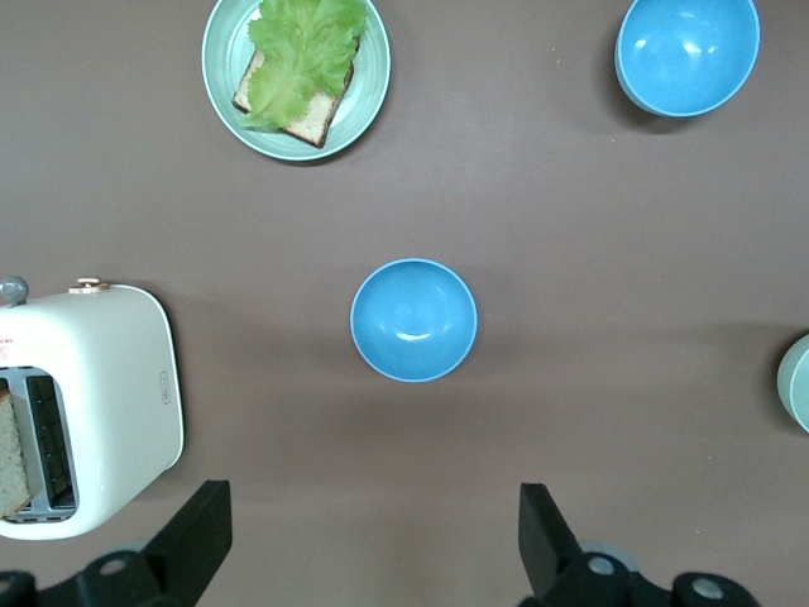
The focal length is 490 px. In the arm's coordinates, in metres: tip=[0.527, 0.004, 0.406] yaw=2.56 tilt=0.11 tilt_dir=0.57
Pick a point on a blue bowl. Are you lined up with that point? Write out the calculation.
Blue bowl: pixel (413, 312)
Spot straight below the gripper: (415, 298)
Error right in the image ≈ -0.002 m
Error up in the image ≈ -0.018 m
Image right, in the arm's axes = (cos(yaw), sin(yaw)) = (cos(2.56), sin(2.56)) = (-0.836, 0.549)
Image up, in the arm's axes = (-sin(yaw), cos(yaw)) = (-0.549, -0.836)
Move = error right × image right + error up × image up = -0.002 × (-0.836, 0.549) + (-0.018) × (-0.549, -0.836) = (0.012, 0.014) m
Target = tip + move = (0.527, 0.004) + (0.012, 0.014) = (0.539, 0.018) m
Distance to move = √(0.012² + 0.014²) = 0.018 m
Lined up (within 0.02 m)? 0.018 < 0.02, so yes
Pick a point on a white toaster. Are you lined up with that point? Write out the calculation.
White toaster: pixel (89, 367)
Spot straight below the gripper: (415, 298)
Error right in the image ≈ -0.285 m
Error up in the image ≈ -0.034 m
Image right, in the arm's axes = (cos(yaw), sin(yaw)) = (cos(2.56), sin(2.56)) = (-0.836, 0.549)
Image up, in the arm's axes = (-sin(yaw), cos(yaw)) = (-0.549, -0.836)
Move = error right × image right + error up × image up = -0.285 × (-0.836, 0.549) + (-0.034) × (-0.549, -0.836) = (0.257, -0.128) m
Target = tip + move = (0.527, 0.004) + (0.257, -0.128) = (0.784, -0.124) m
Distance to move = √(0.257² + (-0.128)²) = 0.287 m
Lined up (within 0.02 m)? 0.287 ≥ 0.02, so no
